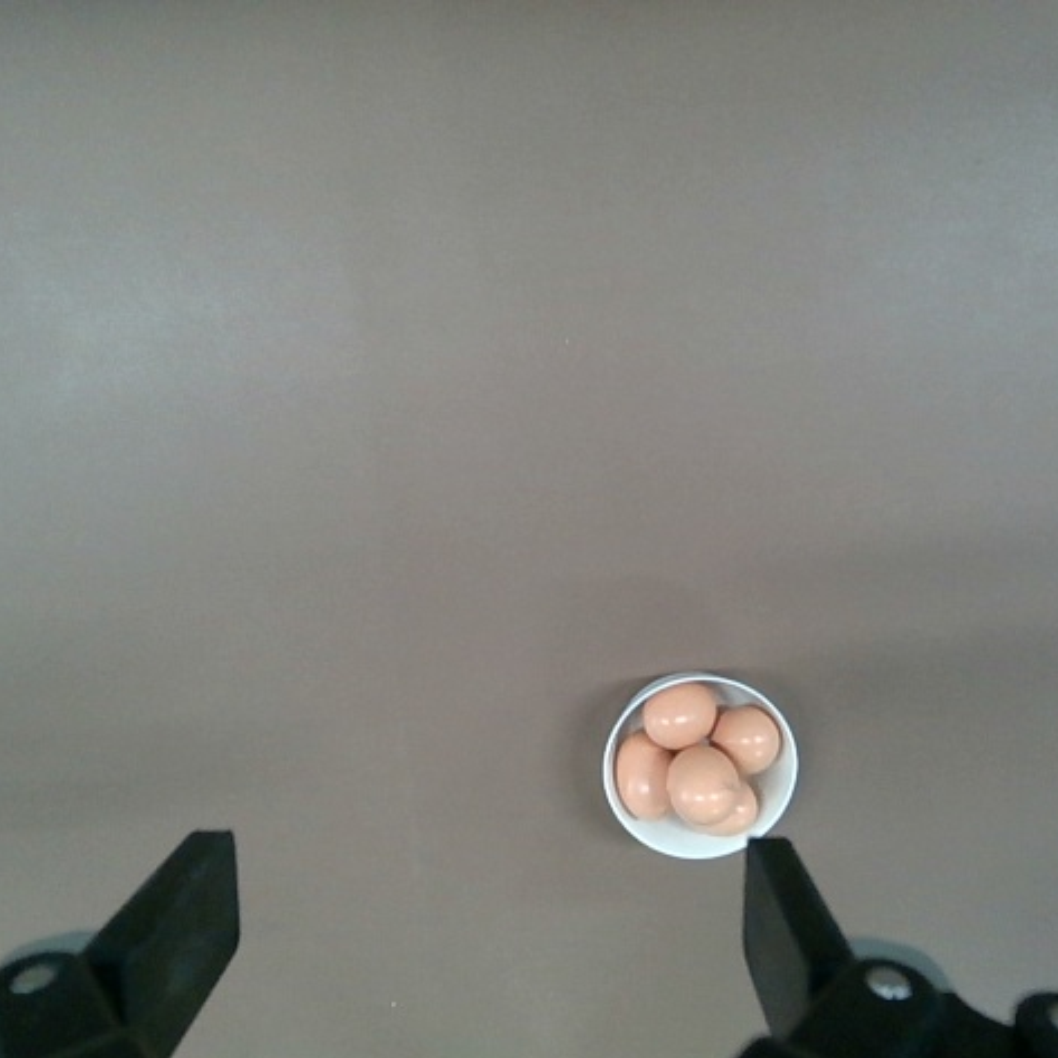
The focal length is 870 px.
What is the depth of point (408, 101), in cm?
50.1
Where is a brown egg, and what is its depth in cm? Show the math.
Location: (681, 714)
Endpoints: (646, 733), (716, 698)
Span in the image = √((716 − 646)² + (733 − 698)²) = 78 px
Physical span ≈ 4.8 cm
Distance from the camera = focal length × physical span ÷ span in the image = 870 × 4.8 ÷ 78 = 53.5 cm
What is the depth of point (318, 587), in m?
0.554
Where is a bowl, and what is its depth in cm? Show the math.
Location: (672, 837)
Endpoints: (605, 766), (797, 766)
Span in the image = 797 − 605 = 192 px
Physical span ≈ 11.9 cm
Distance from the camera = focal length × physical span ÷ span in the image = 870 × 11.9 ÷ 192 = 53.9 cm
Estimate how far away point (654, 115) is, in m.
0.502
